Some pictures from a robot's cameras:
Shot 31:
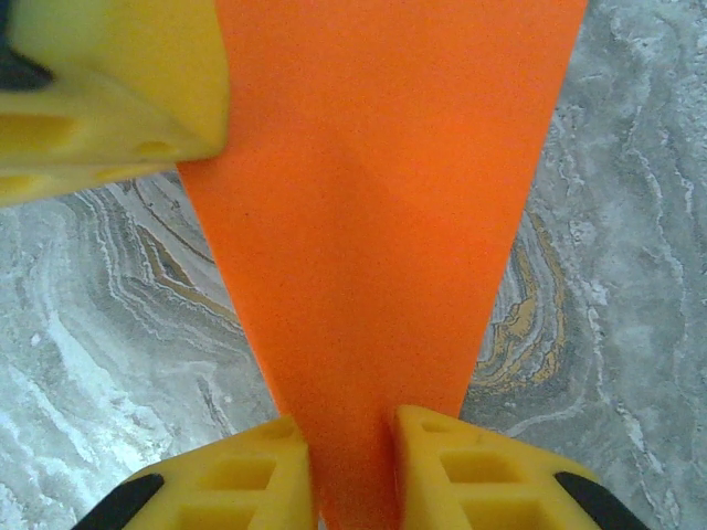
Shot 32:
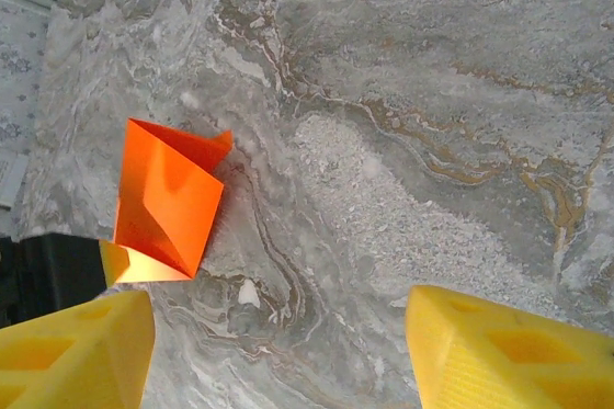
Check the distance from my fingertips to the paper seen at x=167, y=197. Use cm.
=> About 25.0 cm straight-line.
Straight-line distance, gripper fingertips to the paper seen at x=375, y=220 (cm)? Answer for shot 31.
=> 4.6 cm away.
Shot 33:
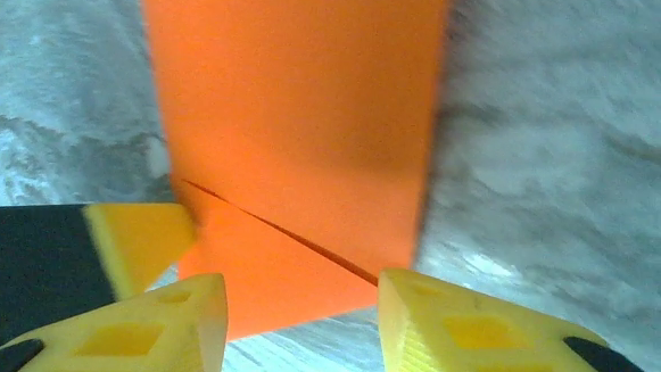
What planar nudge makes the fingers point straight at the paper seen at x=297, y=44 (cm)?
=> I'd say 0.1 cm to the left and 4.2 cm up.
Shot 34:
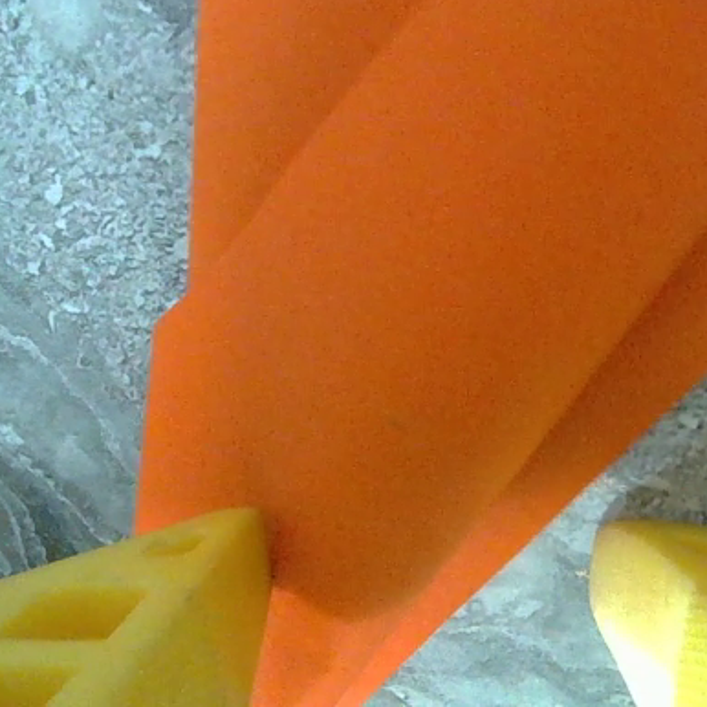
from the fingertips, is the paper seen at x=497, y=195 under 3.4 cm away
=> no
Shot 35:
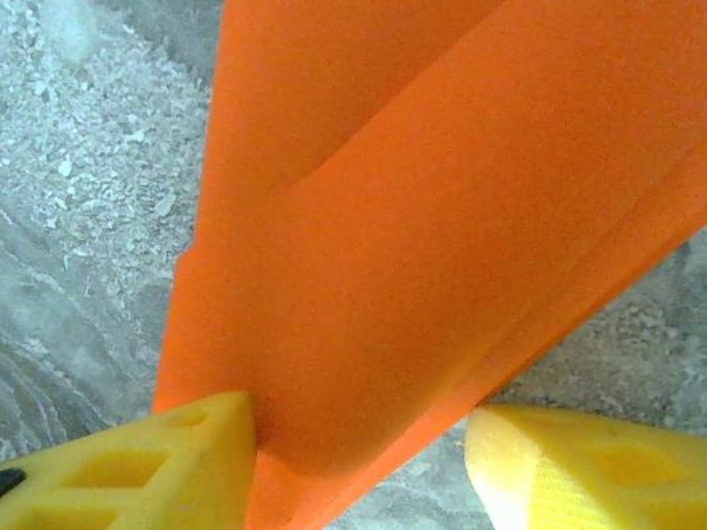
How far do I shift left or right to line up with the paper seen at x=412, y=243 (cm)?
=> It comes to 0.5 cm to the right.
